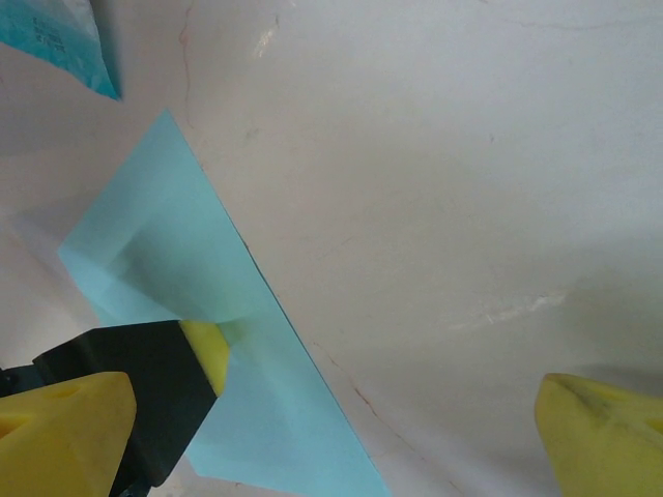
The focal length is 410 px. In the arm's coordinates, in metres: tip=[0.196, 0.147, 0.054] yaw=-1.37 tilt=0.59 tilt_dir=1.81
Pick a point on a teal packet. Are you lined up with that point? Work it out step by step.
Teal packet: at (56, 31)
Spot straight below the gripper: (413, 304)
Offset right in the image ≈ -0.165 m
Offset up in the image ≈ 0.075 m
Image right, in the arm's axes = (cos(yaw), sin(yaw)) = (cos(-1.37), sin(-1.37)) = (0.199, -0.980)
Image up, in the arm's axes = (-sin(yaw), cos(yaw)) = (0.980, 0.199)
Move = offset right × image right + offset up × image up = -0.165 × (0.199, -0.980) + 0.075 × (0.980, 0.199) = (0.041, 0.177) m
Goal = tip + move = (0.196, 0.147) + (0.041, 0.177) = (0.237, 0.324) m
Distance to move = √(0.041² + 0.177²) = 0.182 m
Lined up (within 0.02 m)? 0.182 ≥ 0.02, so no
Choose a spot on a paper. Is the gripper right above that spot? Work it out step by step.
Paper: at (155, 253)
Spot straight below the gripper: (413, 304)
Offset right in the image ≈ -0.136 m
Offset up in the image ≈ -0.023 m, ignoring height (the point only appears above the landing spot because of the viewpoint)
Image right, in the arm's axes = (cos(yaw), sin(yaw)) = (cos(-1.37), sin(-1.37)) = (0.199, -0.980)
Image up, in the arm's axes = (-sin(yaw), cos(yaw)) = (0.980, 0.199)
Move = offset right × image right + offset up × image up = -0.136 × (0.199, -0.980) + (-0.023) × (0.980, 0.199) = (-0.050, 0.129) m
Goal = tip + move = (0.196, 0.147) + (-0.050, 0.129) = (0.146, 0.276) m
Distance to move = √((-0.050)² + 0.129²) = 0.138 m
Lined up (within 0.02 m)? 0.138 ≥ 0.02, so no
